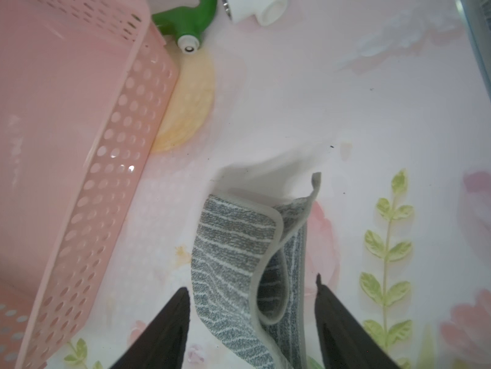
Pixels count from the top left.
Relative move from jaws to the green fitting seen at 187,22 (centimetres)? Digits only. Positive means right and up and forward.
(-7.0, 13.2, 20.9)

